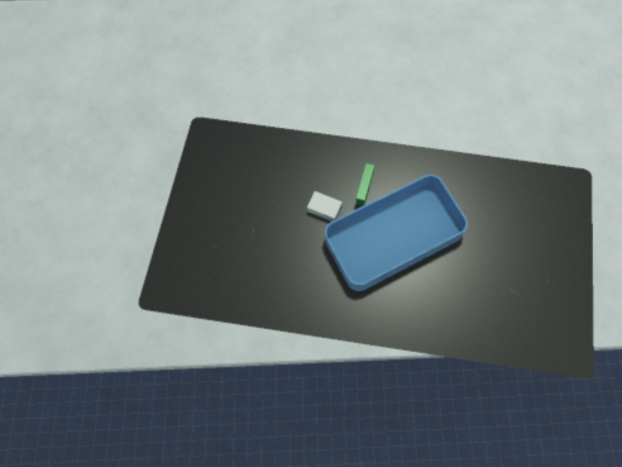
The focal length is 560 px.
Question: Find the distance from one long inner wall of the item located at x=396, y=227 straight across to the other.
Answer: 10.2 cm

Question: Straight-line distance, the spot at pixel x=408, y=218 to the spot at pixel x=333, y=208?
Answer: 12.1 cm

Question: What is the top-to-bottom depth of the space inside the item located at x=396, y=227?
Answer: 3.5 cm

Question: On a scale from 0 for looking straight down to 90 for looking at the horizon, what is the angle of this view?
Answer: 19 degrees

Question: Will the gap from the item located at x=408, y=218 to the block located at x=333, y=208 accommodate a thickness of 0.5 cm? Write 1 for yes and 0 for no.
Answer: 1

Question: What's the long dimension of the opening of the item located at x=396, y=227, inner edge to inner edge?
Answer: 19.6 cm

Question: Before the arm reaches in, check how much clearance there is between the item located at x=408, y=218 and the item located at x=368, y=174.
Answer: 1.1 cm

